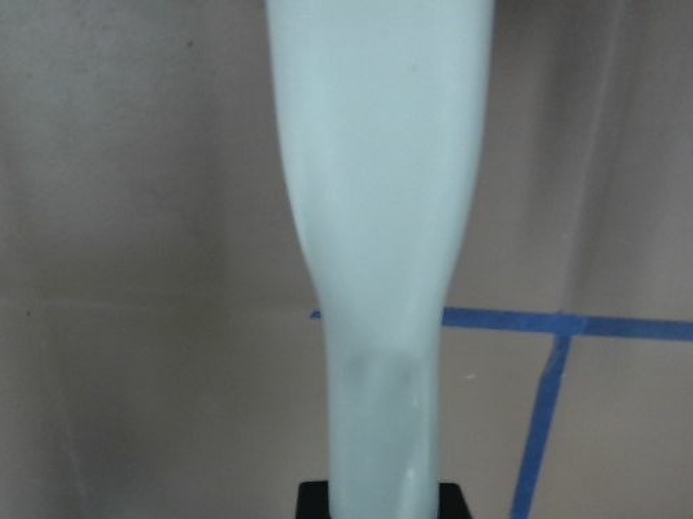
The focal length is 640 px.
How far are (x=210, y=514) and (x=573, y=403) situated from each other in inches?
8.07

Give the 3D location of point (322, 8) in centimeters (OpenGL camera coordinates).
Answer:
(-0.4, 4.7, -12.3)

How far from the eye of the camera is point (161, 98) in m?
0.26

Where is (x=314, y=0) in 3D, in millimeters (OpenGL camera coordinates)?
(-6, 49, -123)

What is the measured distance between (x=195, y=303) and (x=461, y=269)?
0.399 ft

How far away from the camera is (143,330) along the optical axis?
0.30 m

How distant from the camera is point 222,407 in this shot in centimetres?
32.0

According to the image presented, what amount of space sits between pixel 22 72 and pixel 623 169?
0.784 ft

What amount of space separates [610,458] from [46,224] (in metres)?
0.29

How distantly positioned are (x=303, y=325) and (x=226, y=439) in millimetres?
83

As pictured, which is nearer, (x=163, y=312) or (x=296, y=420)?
(x=163, y=312)

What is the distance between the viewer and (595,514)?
333 mm

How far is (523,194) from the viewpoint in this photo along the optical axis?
0.26 metres

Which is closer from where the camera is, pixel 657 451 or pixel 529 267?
pixel 529 267

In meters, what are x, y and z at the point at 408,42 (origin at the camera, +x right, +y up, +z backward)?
(0.012, 0.041, -0.123)

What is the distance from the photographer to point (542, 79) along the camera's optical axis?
242 millimetres

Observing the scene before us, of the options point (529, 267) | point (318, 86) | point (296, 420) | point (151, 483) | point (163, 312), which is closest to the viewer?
point (318, 86)

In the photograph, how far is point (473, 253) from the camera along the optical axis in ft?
0.90

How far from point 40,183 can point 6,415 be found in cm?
13.8

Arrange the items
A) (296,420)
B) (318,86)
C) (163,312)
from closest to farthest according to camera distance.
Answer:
(318,86) < (163,312) < (296,420)

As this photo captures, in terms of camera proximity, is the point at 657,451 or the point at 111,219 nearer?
the point at 111,219

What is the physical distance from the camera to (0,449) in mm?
344

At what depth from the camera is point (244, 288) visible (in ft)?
0.95
